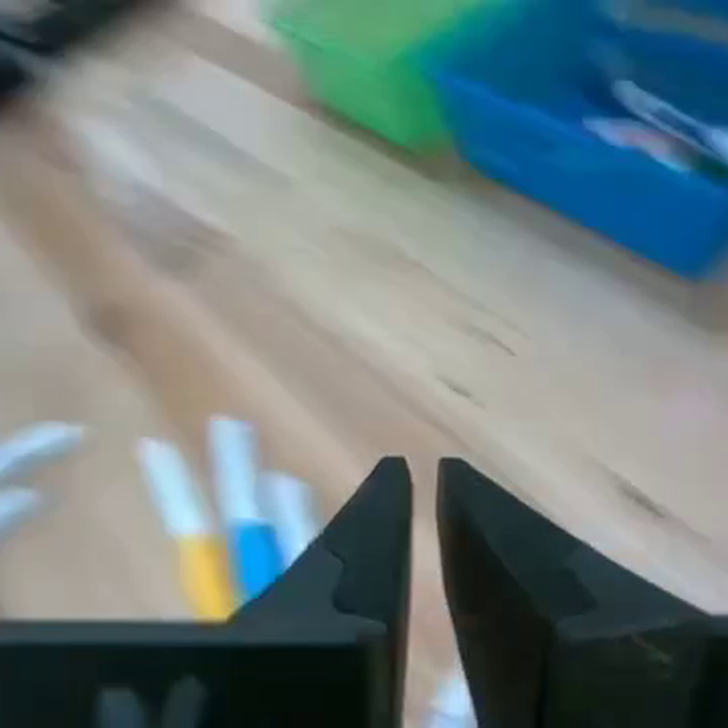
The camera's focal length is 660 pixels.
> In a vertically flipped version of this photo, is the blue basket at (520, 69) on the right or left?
Right.
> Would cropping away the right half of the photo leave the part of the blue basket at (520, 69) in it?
No.
